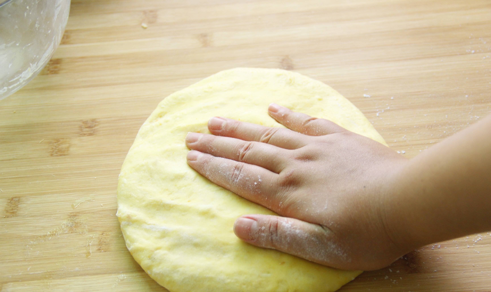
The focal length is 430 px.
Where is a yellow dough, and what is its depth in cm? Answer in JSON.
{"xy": [207, 209], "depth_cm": 31.6}
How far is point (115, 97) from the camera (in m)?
0.43
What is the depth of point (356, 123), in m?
0.36
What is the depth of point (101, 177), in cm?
37.6
